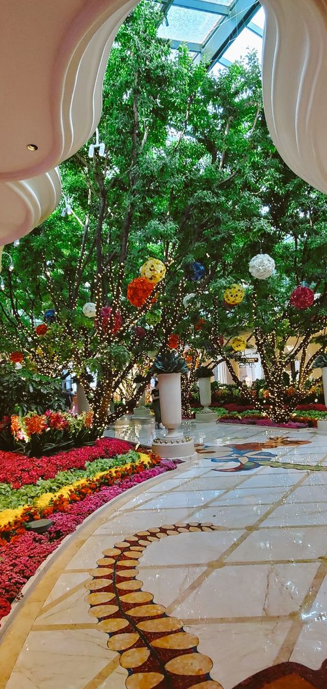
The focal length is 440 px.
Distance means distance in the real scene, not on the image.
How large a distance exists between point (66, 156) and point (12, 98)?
946 mm

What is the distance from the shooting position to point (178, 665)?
197 cm

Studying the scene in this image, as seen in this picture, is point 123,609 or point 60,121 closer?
point 123,609

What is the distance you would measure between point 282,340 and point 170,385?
4.75 metres

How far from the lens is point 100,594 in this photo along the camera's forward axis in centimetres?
271

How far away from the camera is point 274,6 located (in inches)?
128

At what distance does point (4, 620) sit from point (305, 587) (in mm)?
1783

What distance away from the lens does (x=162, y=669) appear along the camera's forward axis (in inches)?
77.0

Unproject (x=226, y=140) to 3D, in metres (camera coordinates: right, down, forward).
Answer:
(1.28, -4.12, 9.13)

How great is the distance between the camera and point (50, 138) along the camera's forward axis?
3953 millimetres

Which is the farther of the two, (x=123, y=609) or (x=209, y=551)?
(x=209, y=551)

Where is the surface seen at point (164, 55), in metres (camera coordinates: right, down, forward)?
(0.01, -4.63, 7.27)

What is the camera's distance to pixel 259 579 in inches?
109

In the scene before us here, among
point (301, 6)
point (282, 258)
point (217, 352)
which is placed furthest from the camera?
point (217, 352)

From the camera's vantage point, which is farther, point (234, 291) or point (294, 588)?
point (234, 291)

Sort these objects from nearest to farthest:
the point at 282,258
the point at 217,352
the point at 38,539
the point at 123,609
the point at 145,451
the point at 123,609 → the point at 38,539 → the point at 145,451 → the point at 282,258 → the point at 217,352

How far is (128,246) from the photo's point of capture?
30.5ft

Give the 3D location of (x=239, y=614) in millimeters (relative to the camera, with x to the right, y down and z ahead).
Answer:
(418, 1500, 2356)

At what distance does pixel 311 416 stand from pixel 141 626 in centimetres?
1029

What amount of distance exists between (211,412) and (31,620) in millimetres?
11778

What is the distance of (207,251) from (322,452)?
4795 mm

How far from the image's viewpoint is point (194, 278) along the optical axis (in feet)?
32.1

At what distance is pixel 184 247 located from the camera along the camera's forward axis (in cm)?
937
